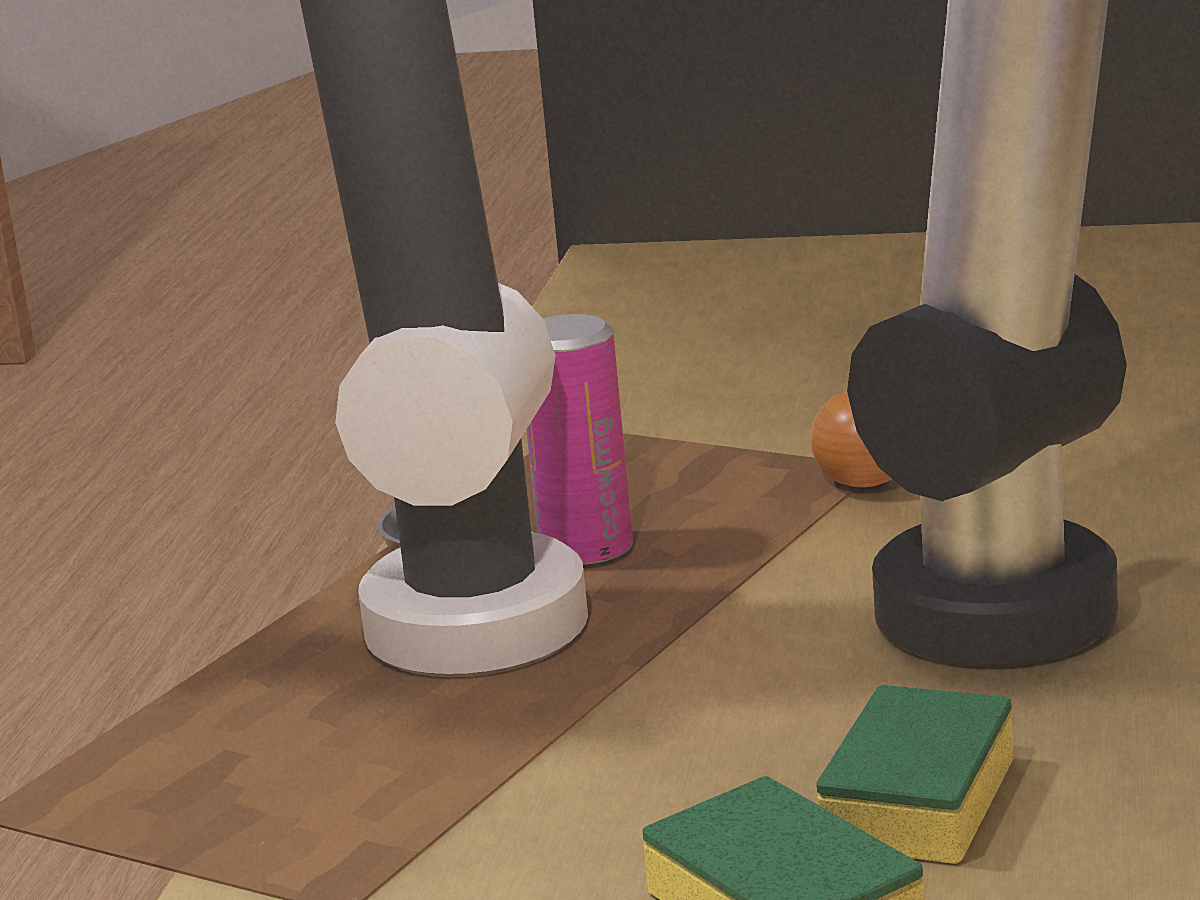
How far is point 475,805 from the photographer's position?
1.16 meters

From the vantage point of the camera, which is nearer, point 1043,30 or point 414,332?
point 1043,30

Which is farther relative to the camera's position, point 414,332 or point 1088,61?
point 414,332

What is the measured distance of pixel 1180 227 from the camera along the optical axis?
1.91 m

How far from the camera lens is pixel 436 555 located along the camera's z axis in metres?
1.29

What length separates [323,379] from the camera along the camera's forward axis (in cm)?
375.3

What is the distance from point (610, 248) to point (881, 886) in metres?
1.04

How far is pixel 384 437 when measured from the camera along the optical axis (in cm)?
125.6

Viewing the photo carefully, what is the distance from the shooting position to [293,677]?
4.292 ft

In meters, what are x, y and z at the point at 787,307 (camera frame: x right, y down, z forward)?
(0.134, -0.102, 1.811)

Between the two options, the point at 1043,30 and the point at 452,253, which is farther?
the point at 452,253

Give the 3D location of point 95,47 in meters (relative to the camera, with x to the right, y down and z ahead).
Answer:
(-1.045, -0.833, 5.233)

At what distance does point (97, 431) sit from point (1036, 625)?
8.428 ft

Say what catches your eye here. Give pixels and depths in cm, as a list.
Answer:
- sponge [921,769]: 109.3 cm

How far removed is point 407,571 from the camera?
1314 mm

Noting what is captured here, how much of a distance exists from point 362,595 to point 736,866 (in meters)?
0.35

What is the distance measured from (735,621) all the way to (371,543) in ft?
6.08

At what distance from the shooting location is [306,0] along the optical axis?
1.21m
